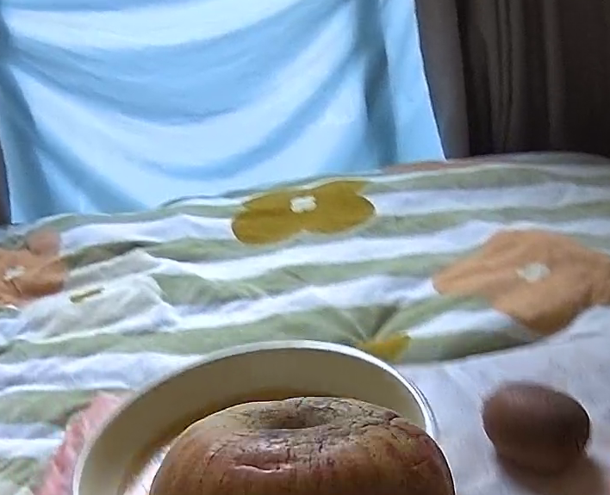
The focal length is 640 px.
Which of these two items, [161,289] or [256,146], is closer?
[161,289]

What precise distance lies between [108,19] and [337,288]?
3.336 feet

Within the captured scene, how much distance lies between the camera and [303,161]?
5.460ft

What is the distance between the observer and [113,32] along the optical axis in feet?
4.97

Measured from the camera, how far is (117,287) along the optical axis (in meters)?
1.04

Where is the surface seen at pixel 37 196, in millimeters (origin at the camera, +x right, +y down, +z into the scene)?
(-718, -163, 1644)

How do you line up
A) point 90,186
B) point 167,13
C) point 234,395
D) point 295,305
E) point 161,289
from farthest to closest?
point 90,186 > point 167,13 > point 161,289 > point 295,305 > point 234,395

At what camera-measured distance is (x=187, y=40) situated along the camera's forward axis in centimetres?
154.3

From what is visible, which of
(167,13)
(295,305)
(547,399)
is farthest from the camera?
(167,13)

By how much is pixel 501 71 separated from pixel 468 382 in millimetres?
1251

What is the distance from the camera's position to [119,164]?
5.346 feet

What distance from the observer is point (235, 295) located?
0.97m

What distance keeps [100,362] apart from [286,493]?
0.81m

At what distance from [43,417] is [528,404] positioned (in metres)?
0.66

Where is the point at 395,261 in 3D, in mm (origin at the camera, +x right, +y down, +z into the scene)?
(139, 20, 996)

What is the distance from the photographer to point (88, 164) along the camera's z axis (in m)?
1.62

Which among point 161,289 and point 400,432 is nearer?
point 400,432

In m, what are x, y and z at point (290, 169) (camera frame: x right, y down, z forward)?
(-0.036, -0.205, 1.665)

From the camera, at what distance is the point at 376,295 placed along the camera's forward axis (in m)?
0.91

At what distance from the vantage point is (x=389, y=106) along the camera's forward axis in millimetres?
1652

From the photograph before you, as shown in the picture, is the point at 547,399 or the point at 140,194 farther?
the point at 140,194

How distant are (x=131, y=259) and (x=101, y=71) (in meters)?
0.68

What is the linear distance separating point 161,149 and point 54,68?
0.36 meters
